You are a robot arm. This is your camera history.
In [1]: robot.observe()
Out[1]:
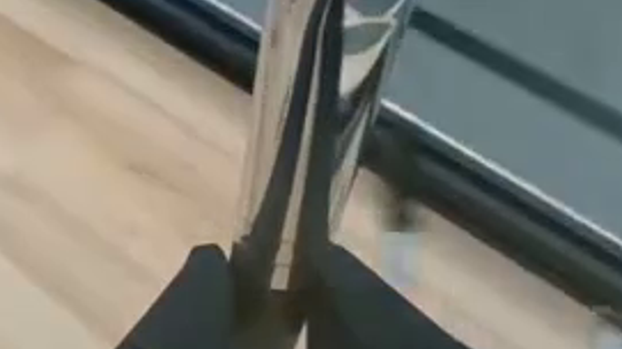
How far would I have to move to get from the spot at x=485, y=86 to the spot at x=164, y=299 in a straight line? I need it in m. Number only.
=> 1.51
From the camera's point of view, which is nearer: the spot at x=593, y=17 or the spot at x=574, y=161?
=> spot at x=574, y=161
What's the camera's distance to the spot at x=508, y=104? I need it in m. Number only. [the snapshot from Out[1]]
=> 1.53
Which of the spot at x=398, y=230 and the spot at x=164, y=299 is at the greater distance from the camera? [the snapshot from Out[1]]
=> spot at x=398, y=230
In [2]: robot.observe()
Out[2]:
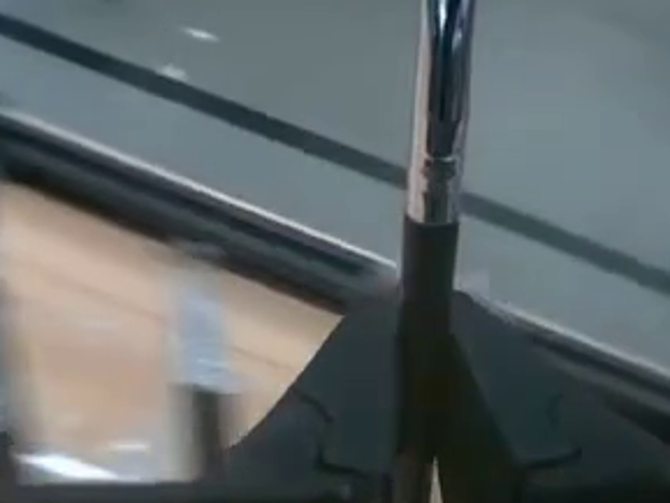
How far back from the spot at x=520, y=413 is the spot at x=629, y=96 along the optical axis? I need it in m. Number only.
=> 2.10
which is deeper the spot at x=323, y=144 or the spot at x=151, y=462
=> spot at x=323, y=144
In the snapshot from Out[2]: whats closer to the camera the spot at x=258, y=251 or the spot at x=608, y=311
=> spot at x=258, y=251
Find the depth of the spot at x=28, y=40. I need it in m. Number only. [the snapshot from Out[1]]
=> 0.34
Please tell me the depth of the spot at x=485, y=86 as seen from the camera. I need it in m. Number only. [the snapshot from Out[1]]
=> 1.54
